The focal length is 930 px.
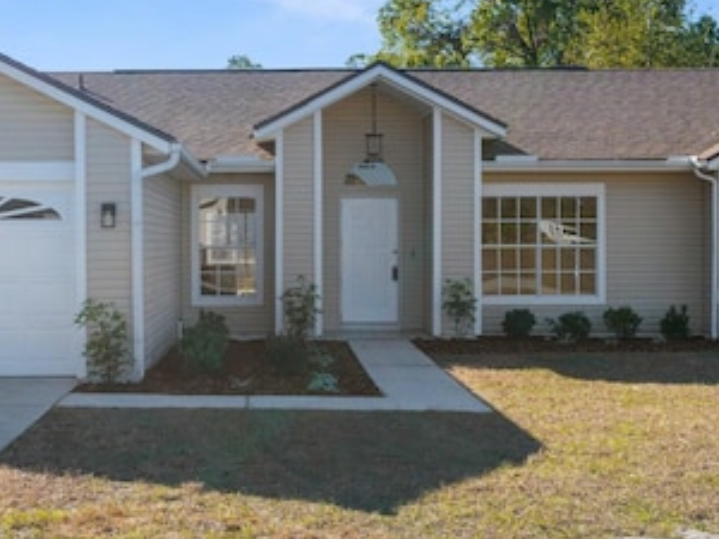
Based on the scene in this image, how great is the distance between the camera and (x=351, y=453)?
697cm

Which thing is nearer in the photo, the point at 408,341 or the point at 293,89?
the point at 408,341

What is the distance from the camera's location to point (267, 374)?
1057cm

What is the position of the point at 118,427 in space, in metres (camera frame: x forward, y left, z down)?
(7.64, 2.02, 1.32)

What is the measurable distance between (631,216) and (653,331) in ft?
5.89

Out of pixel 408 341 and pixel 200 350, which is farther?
pixel 408 341

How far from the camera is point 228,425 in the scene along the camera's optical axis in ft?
25.8

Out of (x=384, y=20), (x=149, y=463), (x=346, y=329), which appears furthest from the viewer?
(x=384, y=20)

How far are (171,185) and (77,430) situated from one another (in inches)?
220

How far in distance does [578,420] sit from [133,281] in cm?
471

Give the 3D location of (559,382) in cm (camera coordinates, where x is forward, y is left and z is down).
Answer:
(1072, -218, 124)

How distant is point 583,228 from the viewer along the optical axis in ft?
48.9

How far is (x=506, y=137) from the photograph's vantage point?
14.8m

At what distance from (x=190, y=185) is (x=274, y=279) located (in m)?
1.94

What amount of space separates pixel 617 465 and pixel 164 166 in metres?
5.46

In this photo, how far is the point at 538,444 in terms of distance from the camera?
7.48 meters

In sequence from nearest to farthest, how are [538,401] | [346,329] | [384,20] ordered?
[538,401] < [346,329] < [384,20]

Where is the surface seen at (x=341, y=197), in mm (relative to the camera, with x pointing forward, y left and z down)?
(14140, 293, -1090)

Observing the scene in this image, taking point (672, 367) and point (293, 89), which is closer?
point (672, 367)

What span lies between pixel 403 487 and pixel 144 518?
1.72 m

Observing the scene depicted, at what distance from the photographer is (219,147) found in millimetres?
14074

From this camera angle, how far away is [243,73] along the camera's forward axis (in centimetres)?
1723

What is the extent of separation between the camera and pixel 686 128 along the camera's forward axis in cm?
1564
